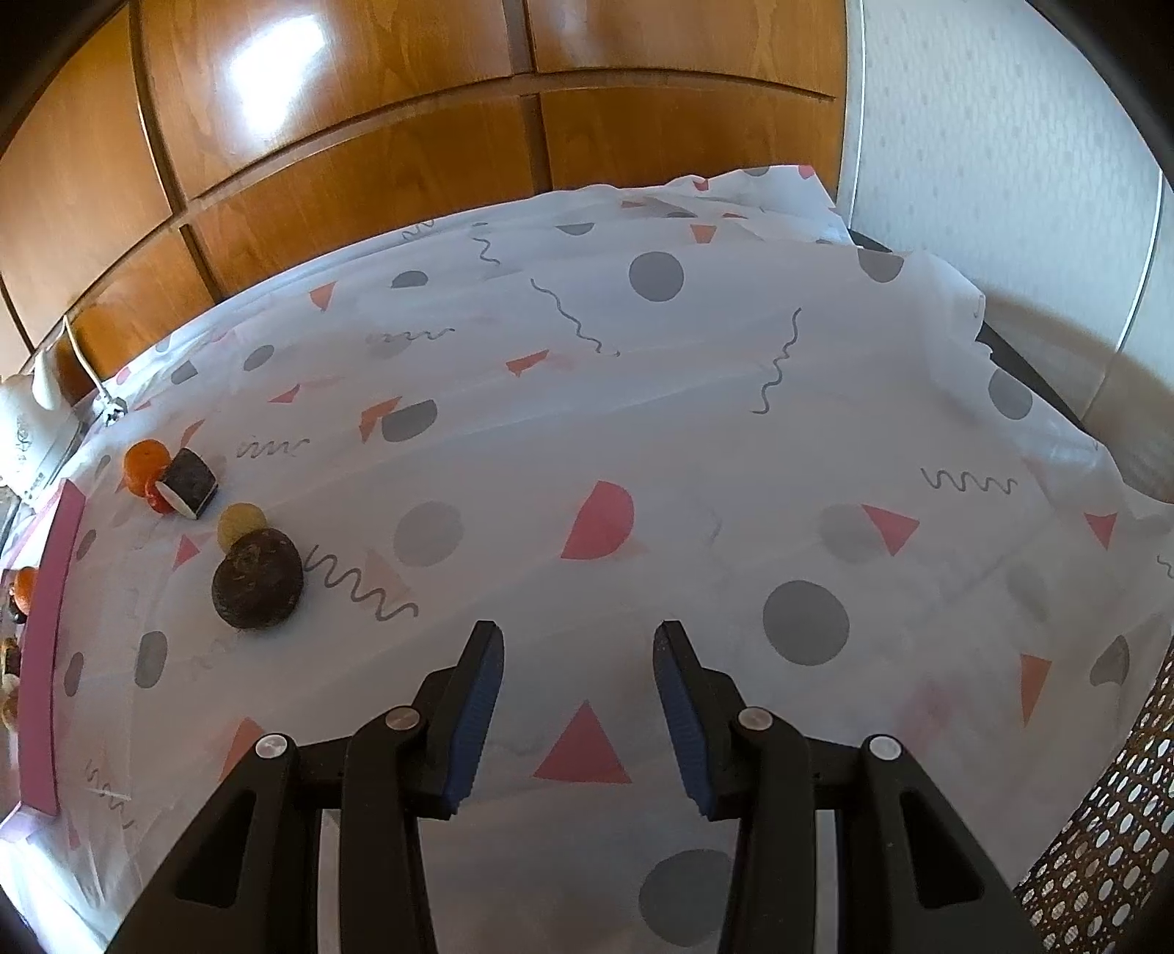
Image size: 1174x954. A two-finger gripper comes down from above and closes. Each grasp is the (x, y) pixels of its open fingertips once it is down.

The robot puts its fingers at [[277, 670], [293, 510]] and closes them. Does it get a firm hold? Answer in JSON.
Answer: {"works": true}

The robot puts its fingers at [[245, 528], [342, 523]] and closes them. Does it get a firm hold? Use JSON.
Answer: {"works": false, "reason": "slips"}

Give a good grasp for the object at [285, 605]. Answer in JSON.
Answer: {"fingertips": [[222, 649], [310, 527]]}

